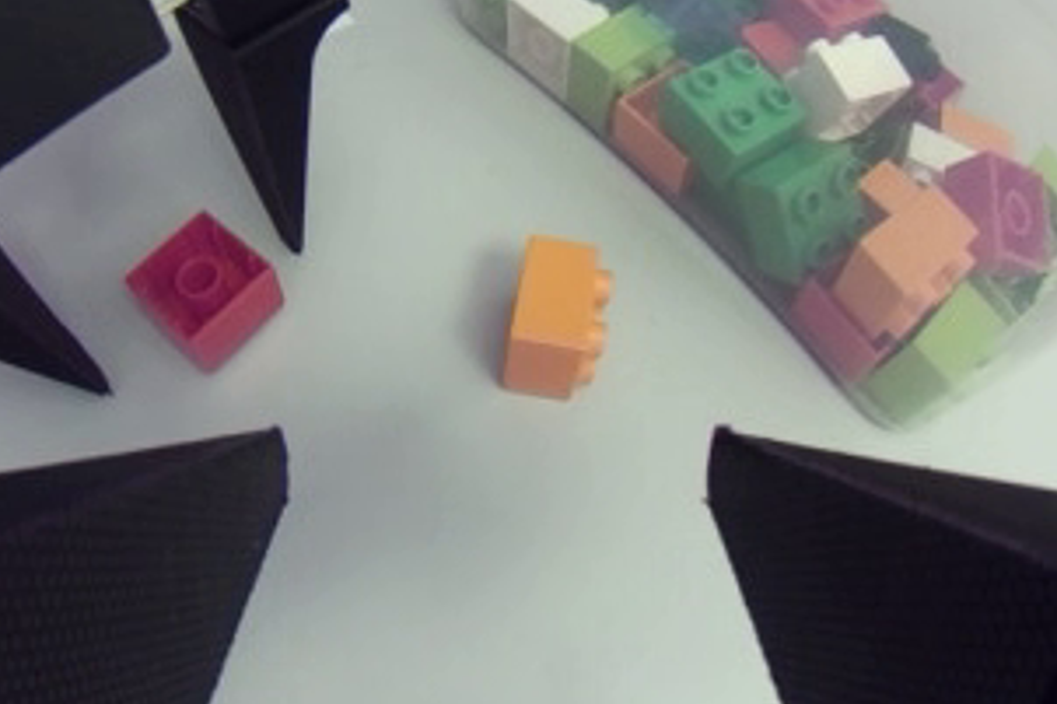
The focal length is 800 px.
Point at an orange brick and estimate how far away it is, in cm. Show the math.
Position in the image: (547, 313)
Endpoints: (543, 398), (572, 243)
Apparent span = sqrt((572 - 543)**2 + (398 - 243)**2) = 158 px
Actual span ~ 4.2 cm
Distance = focal length * actual span / apparent span = 800 * 4.2 / 158 = 21.3 cm
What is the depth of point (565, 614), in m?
0.183
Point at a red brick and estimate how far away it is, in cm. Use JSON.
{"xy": [208, 285], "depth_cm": 21.4}
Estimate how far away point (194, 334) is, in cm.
20.3
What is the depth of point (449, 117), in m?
0.276
